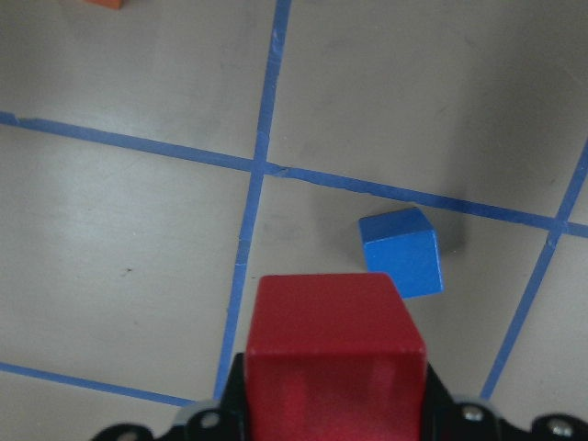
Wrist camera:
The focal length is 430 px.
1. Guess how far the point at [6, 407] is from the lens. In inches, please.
Around 16.5 in.
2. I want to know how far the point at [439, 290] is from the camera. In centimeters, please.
The depth is 29.7 cm.
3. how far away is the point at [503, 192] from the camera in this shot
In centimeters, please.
Close to 32.4 cm.
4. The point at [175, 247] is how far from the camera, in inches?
The depth is 13.9 in.
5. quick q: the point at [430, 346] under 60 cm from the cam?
Yep.
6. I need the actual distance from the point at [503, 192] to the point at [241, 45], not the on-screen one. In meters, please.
Around 0.222 m, point to point.
